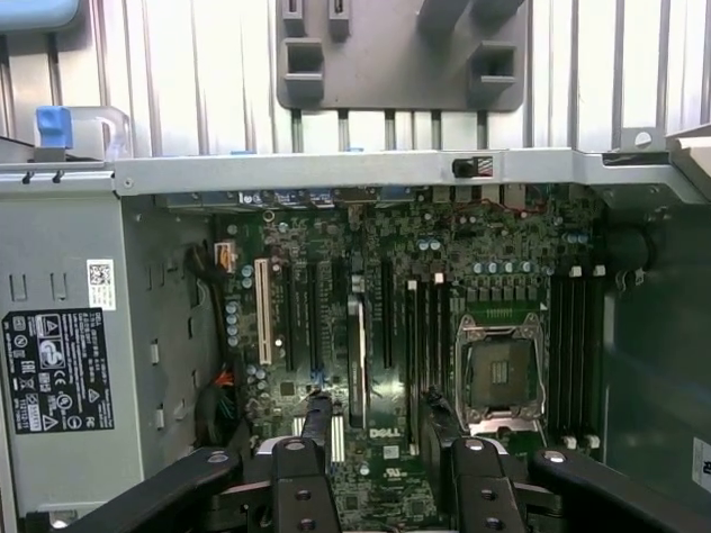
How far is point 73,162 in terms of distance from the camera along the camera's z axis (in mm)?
214

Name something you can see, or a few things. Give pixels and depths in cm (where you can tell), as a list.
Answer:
- bare CPU socket (495, 369): 37.8 cm
- gpu (356, 358)

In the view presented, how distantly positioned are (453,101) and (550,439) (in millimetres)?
303

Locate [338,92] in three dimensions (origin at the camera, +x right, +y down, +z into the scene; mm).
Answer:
(-15, -146, 372)

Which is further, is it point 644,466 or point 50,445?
point 644,466

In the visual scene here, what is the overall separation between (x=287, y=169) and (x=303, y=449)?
14.4 centimetres

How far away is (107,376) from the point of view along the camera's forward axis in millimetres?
224

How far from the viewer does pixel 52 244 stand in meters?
0.216

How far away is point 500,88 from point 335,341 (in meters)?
0.243

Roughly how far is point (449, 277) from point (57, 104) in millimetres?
360

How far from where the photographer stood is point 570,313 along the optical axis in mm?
376

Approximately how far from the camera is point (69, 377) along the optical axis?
0.223 meters

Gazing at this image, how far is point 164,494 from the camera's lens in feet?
0.271

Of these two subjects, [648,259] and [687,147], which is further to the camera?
[648,259]

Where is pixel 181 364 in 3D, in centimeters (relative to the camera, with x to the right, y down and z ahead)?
(-11.5, 6.5, 29.1)

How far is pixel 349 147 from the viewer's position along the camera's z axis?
381mm

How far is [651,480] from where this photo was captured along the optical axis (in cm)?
32.5

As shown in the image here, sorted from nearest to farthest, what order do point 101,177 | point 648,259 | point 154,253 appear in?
point 101,177 → point 154,253 → point 648,259
